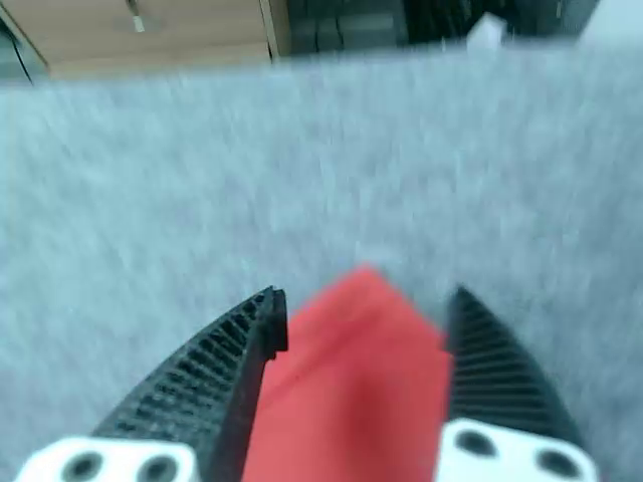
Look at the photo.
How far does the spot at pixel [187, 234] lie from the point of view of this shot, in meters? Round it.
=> 0.19 meters.
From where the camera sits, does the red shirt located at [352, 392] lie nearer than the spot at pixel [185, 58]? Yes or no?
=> Yes
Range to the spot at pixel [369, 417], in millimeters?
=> About 144 millimeters from the camera.
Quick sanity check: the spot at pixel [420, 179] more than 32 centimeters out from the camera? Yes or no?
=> No
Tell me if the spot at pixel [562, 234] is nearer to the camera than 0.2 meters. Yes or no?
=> Yes
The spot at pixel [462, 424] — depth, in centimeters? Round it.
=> It's 8 centimeters away.
